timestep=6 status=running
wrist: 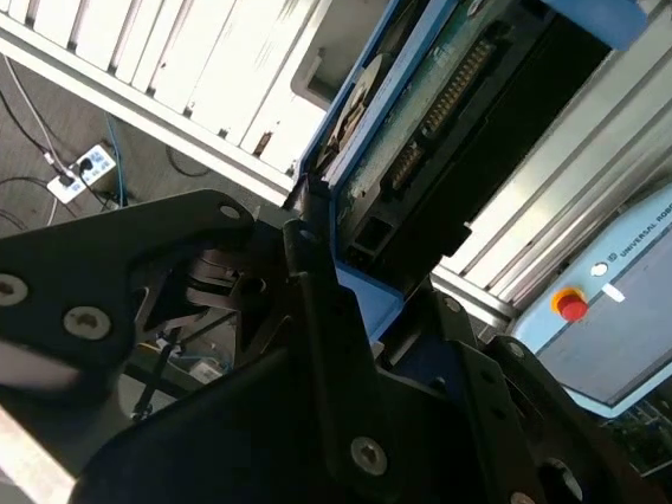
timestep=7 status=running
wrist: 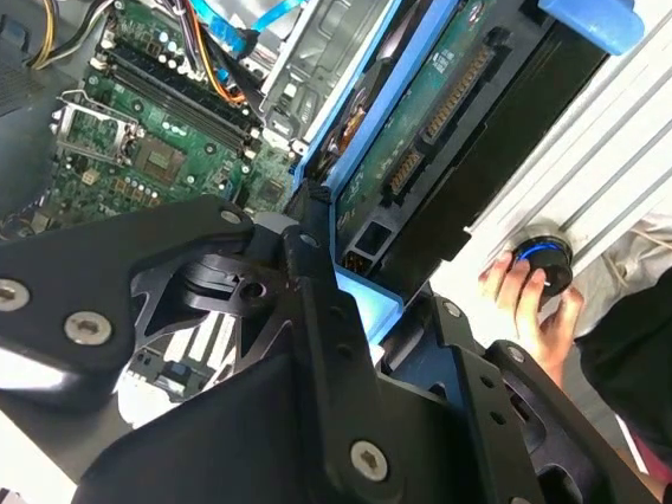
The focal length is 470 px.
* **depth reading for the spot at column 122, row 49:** 39.6 centimeters.
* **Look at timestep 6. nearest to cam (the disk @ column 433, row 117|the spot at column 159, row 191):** The disk @ column 433, row 117.
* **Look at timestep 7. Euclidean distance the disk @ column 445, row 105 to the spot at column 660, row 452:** 88.1 centimeters.
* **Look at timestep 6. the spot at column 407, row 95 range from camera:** 13.6 centimeters.
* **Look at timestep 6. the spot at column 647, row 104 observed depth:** 46.7 centimeters.
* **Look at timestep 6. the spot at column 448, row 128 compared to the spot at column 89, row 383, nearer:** The spot at column 89, row 383.
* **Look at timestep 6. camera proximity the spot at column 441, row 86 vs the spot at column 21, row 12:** The spot at column 441, row 86.
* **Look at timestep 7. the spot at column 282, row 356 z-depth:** 8.3 centimeters.
